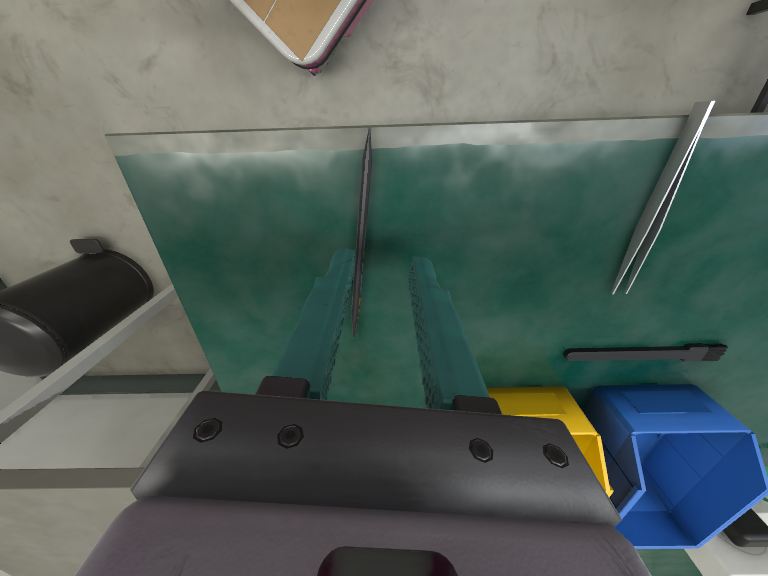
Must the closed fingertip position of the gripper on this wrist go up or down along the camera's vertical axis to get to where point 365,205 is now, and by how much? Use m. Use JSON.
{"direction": "up", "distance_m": 0.039}

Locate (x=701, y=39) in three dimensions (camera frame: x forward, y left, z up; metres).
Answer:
(0.717, -0.802, 0.628)

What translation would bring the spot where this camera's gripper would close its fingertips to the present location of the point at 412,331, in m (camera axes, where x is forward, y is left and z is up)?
(0.068, -0.025, -0.049)

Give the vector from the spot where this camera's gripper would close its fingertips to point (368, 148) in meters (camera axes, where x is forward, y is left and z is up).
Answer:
(-0.005, 0.008, 0.067)

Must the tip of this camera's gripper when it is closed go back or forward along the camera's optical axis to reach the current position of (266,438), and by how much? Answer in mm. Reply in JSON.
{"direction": "back", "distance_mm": 115}

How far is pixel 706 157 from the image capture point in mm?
169

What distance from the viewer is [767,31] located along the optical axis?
2.326 ft

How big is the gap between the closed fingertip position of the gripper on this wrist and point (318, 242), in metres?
0.056

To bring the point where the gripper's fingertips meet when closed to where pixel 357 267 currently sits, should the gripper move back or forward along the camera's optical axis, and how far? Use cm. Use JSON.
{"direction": "forward", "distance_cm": 3.2}

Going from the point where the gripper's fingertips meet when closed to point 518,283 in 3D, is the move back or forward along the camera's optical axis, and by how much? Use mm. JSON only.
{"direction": "forward", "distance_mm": 45}

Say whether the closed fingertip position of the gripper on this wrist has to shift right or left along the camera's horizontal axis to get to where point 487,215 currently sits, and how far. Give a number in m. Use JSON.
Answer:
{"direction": "right", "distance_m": 0.069}

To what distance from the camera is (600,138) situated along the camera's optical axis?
165 mm

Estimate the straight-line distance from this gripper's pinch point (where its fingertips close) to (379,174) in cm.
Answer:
5.7

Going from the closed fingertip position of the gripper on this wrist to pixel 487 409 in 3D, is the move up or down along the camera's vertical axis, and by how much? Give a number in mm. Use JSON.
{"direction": "down", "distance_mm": 45}

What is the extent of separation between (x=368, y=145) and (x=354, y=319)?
0.403 feet

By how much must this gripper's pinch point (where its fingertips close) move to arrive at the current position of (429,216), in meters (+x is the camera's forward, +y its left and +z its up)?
(0.020, -0.031, 0.034)

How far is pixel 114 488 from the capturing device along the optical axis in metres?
0.370

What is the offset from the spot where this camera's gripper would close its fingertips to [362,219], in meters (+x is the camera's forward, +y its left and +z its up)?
(0.015, 0.013, 0.031)
